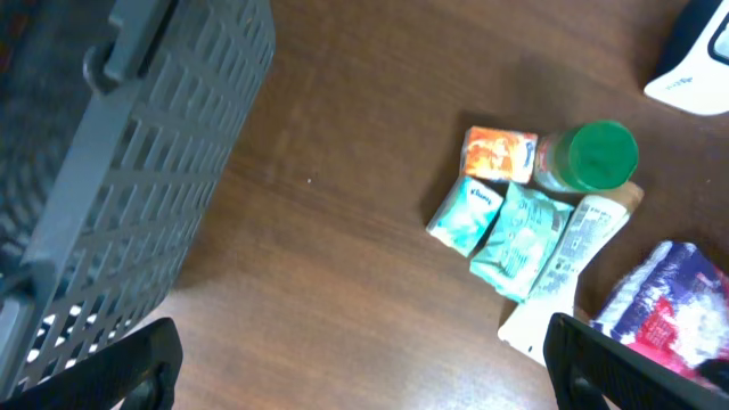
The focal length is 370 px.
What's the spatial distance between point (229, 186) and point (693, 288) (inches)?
around 19.7 inches

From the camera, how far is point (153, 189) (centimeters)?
around 22.9 centimeters

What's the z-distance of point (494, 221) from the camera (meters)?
around 0.407 meters

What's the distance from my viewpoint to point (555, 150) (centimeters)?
around 36.3 centimeters

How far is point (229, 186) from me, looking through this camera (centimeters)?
around 41.7 centimeters

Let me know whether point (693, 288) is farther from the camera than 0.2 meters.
yes

